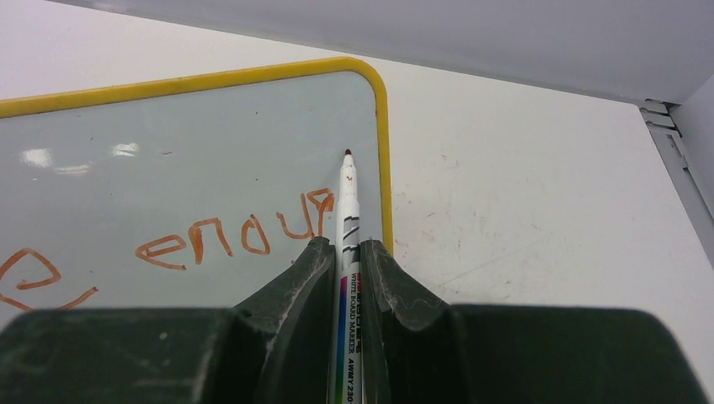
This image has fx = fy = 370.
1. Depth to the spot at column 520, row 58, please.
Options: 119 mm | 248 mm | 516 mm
516 mm
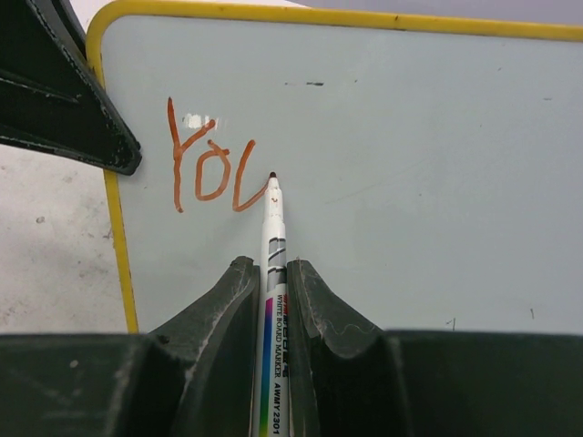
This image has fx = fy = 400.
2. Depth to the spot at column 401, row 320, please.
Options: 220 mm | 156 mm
220 mm
